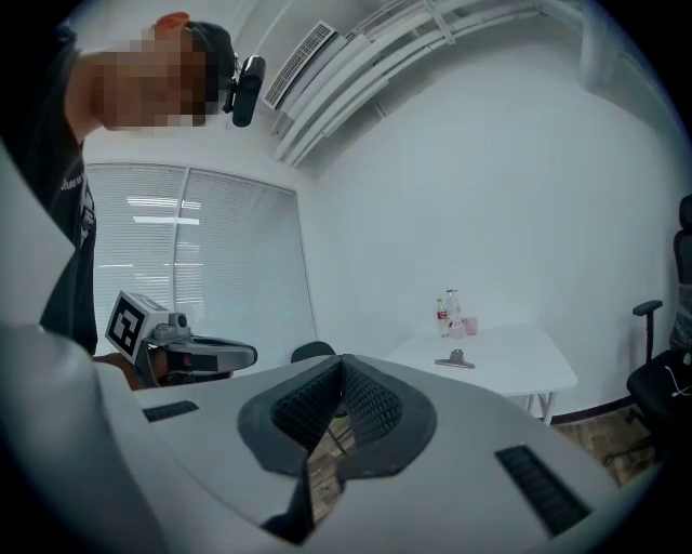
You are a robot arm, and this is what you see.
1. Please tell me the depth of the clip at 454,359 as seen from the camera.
Estimated at 58 centimetres.
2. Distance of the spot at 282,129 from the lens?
160 centimetres, roughly.
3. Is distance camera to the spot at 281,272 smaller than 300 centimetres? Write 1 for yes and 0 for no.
1
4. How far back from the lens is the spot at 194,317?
Roughly 91 centimetres.
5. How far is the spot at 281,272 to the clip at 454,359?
roughly 142 centimetres
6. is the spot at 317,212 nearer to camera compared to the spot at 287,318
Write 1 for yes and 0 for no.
0
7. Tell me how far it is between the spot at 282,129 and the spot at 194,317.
It comes to 231 centimetres.
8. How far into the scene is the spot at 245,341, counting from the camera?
111 centimetres, roughly.
